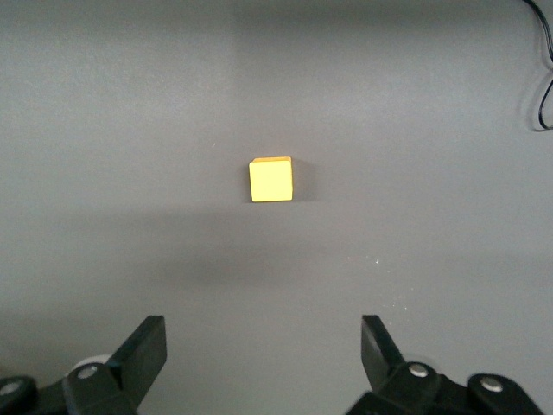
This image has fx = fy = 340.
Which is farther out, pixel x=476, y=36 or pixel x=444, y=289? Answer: Pixel x=444, y=289.
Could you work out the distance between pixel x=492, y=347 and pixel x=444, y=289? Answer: 12.8 centimeters.
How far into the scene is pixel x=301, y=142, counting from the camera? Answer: 44.8 centimeters.
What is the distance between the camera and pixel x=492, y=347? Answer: 50.4 centimeters.
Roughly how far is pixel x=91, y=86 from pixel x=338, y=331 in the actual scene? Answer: 49.6 centimeters.
